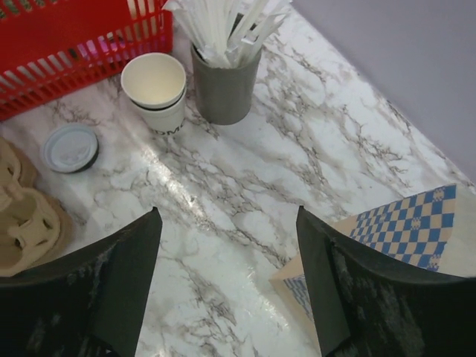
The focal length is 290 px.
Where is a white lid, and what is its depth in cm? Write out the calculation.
Pixel: (70, 148)
Endpoints: (50, 168), (89, 129)
Size in pixels = √((89 - 50)² + (168 - 129)²) = 55 px
Physical size ≈ 9.1 cm
Depth = focal length · physical size / size in pixels = 290 · 9.1 / 55 = 48.0 cm
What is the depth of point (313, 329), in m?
0.42
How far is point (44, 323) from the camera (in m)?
0.06
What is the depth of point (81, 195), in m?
0.48
